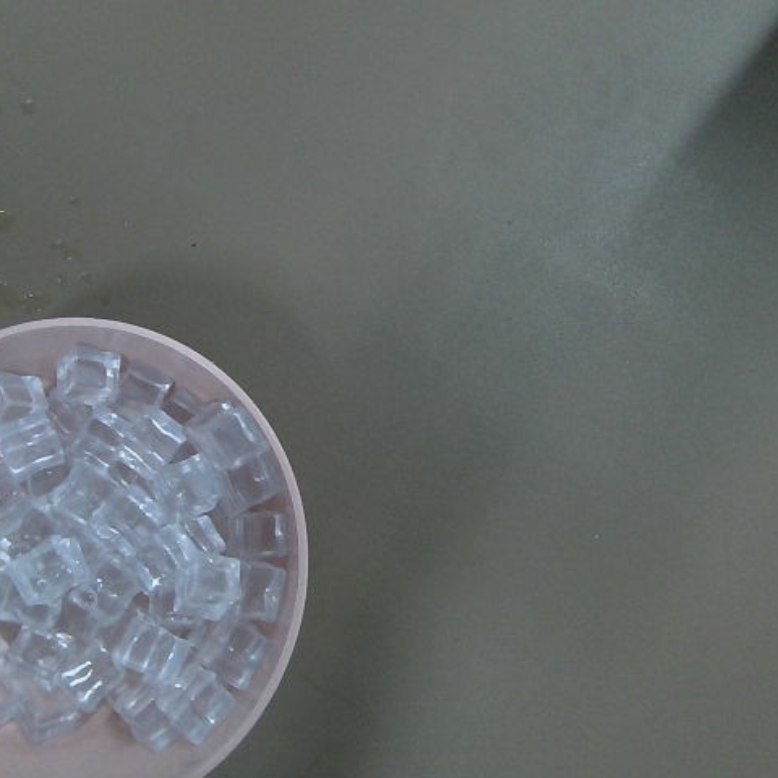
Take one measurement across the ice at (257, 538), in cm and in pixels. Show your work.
True span: about 2.1 cm
Edges: (257, 512), (257, 558)
Apparent span = 558 - 512 = 46 px
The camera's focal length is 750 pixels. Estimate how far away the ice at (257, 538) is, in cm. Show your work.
Distance from the camera = focal length * true span / apparent span = 750 * 2.1 / 46 = 34.2 cm
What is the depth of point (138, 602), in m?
0.336
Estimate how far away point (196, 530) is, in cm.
34.1
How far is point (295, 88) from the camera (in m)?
0.425
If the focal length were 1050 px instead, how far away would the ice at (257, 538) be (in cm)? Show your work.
Distance from the camera = focal length * true span / apparent span = 1050 * 2.1 / 46 = 47.9 cm
